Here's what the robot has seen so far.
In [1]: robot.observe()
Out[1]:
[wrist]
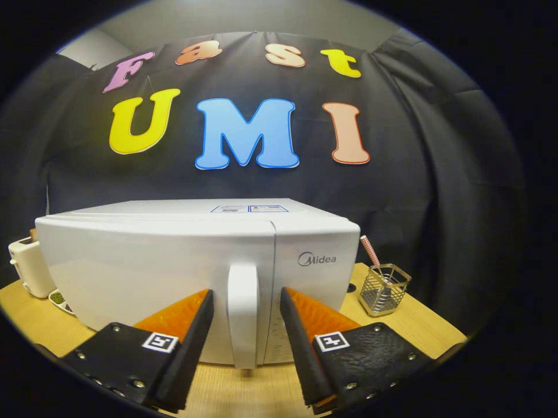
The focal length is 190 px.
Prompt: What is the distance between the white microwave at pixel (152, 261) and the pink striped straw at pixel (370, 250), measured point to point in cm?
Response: approx 38.0cm

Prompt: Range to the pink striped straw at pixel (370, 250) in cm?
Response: Approximately 35.8cm.

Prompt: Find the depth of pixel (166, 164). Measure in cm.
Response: Pixel (166, 164) sits about 53.6cm away.

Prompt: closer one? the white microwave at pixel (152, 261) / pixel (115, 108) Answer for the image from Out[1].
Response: The white microwave at pixel (152, 261) is closer to the camera.

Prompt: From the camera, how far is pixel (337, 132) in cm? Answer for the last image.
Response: 59.9cm, roughly.

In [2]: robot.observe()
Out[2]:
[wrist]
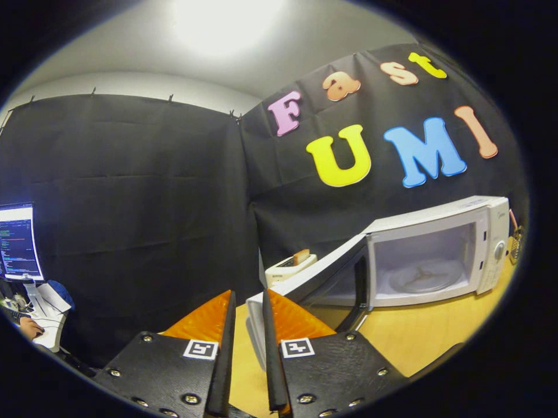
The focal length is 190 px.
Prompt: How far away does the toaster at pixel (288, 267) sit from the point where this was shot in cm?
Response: Somewhere near 56.4cm.

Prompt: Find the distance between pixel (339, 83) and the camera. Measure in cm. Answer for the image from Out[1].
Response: The camera is 59.4cm from pixel (339, 83).

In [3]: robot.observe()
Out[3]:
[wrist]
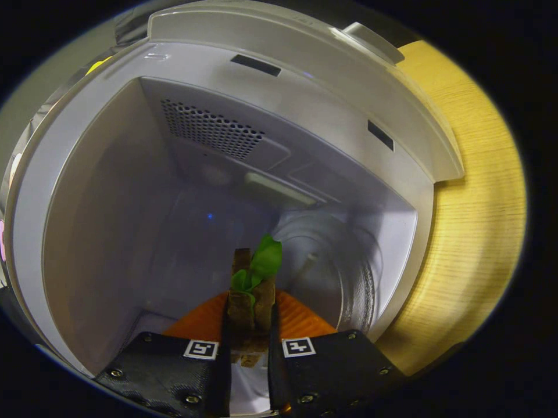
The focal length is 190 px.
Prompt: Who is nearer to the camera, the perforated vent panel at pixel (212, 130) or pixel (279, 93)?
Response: Closer: pixel (279, 93)

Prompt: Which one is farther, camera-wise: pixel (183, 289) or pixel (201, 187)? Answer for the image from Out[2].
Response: It would be pixel (201, 187).

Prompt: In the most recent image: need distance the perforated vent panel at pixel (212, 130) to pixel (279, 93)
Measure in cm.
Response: About 4.6cm.

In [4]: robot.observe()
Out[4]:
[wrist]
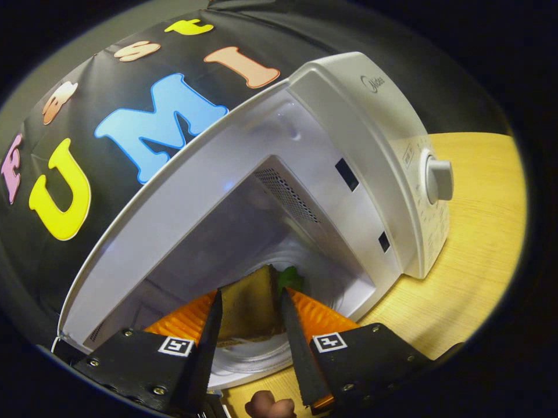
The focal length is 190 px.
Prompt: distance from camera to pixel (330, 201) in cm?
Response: Approximately 11.8cm.

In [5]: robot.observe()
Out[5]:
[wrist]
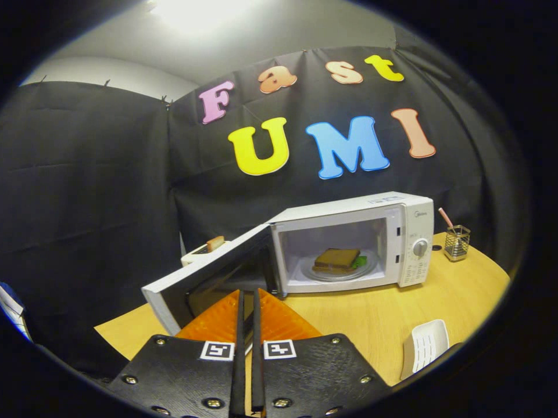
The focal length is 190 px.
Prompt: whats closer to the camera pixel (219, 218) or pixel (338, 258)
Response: Pixel (338, 258) is in front.

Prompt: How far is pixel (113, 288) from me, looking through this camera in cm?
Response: I'd say 56.1cm.

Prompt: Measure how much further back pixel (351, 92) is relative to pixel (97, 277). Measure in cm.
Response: Something like 21.9cm.

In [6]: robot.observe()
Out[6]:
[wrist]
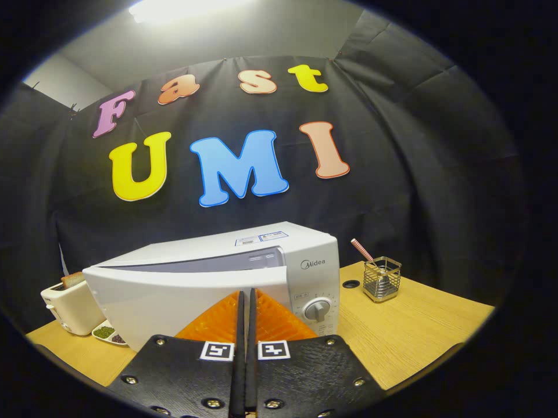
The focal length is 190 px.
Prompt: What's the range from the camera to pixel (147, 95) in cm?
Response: Maybe 62.9cm.

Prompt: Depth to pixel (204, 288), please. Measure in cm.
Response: I'd estimate 13.6cm.

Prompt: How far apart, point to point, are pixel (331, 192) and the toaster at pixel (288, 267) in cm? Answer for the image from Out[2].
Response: They're about 51.3cm apart.

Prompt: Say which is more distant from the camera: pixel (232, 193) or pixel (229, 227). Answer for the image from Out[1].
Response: Probably pixel (232, 193).

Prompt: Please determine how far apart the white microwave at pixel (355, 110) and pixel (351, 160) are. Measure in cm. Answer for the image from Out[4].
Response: It's about 4.0cm.

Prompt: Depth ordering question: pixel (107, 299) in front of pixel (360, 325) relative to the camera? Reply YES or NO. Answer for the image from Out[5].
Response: NO

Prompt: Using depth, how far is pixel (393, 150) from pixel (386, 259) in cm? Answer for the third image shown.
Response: Roughly 7.8cm in a straight line.

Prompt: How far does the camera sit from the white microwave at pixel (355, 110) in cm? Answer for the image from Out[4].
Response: Estimated at 8.0cm.

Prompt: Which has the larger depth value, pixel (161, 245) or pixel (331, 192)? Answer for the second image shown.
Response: Pixel (331, 192).

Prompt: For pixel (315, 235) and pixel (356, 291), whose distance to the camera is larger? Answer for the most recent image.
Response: That's pixel (356, 291).

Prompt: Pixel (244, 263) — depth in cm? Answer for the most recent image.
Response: Depth: 23.1cm.

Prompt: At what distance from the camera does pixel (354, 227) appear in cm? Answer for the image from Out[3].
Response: Its depth is about 14.0cm.

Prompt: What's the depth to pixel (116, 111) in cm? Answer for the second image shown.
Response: The depth is 62.5cm.

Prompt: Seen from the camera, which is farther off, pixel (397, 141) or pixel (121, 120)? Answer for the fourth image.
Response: Pixel (121, 120) lies farther out.

